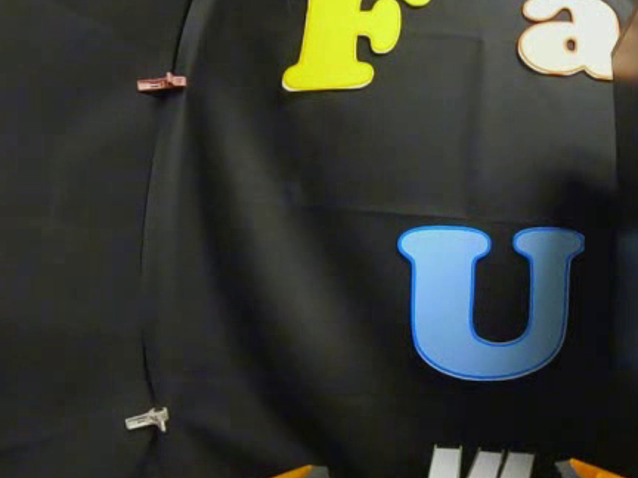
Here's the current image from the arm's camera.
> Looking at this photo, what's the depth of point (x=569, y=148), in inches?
30 inches.
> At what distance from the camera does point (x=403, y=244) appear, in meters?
0.83 meters.
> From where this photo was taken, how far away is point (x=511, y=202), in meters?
0.78 meters.
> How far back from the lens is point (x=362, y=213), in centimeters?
85 centimeters.
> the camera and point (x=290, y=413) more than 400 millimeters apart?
Yes.
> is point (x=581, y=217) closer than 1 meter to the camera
Yes.
